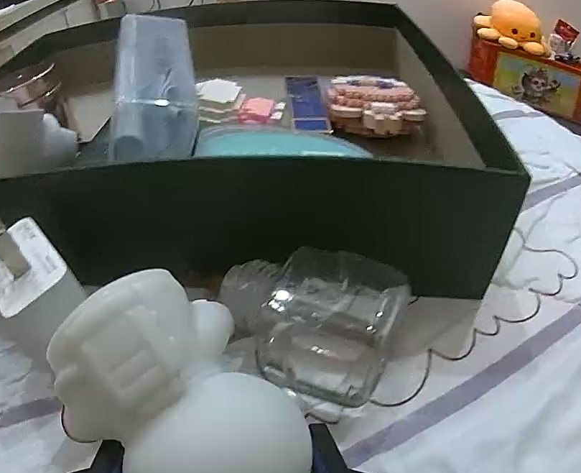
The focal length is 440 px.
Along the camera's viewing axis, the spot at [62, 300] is 10.8cm out.
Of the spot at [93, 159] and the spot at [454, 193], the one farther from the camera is the spot at [93, 159].
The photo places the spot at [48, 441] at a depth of 11.3cm.
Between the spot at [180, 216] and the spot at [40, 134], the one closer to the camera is the spot at [180, 216].
